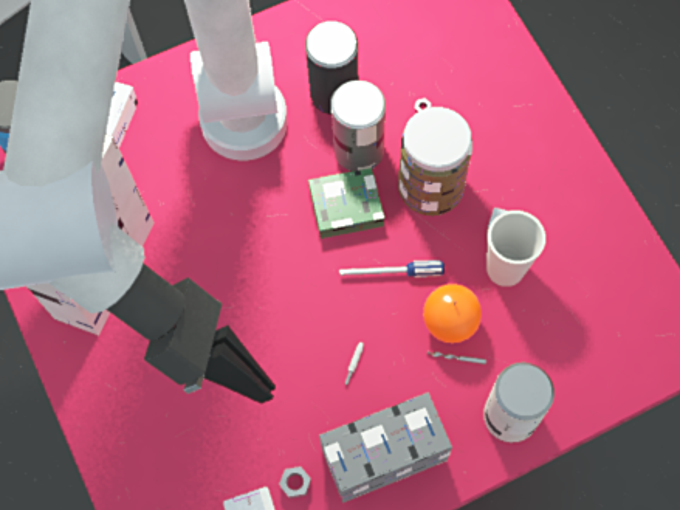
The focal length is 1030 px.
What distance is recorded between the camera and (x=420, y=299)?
128.5 cm

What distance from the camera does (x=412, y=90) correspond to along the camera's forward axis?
1400 mm

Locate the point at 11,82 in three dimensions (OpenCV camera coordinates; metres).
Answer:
(-0.384, -0.200, 1.245)

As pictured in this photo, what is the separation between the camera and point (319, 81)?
1.315 m

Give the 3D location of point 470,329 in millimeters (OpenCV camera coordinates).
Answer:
(155, 89, 1218)

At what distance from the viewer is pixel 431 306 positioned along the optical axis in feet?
4.013

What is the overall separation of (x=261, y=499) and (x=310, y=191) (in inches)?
15.52

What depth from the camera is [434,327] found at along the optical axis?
4.007 feet

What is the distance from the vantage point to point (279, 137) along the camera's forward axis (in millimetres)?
1357

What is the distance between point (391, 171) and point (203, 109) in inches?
10.10

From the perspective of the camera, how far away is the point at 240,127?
1.331 meters

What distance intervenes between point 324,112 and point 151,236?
28.0 centimetres

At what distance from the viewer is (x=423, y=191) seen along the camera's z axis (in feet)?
4.141
